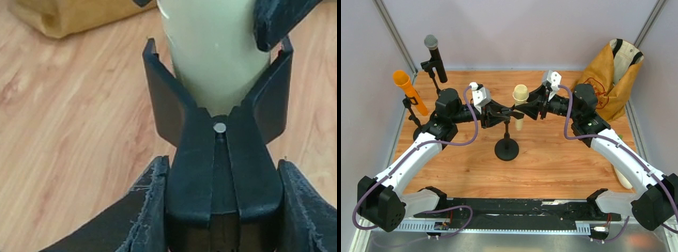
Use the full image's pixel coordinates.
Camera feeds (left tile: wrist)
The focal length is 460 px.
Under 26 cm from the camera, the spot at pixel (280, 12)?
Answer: Yes.
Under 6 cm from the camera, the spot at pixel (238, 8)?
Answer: No.
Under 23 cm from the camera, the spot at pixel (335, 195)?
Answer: No.
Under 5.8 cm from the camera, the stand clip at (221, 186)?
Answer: No.
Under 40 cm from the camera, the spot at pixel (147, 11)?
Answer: No.
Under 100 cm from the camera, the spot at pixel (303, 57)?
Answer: Yes.
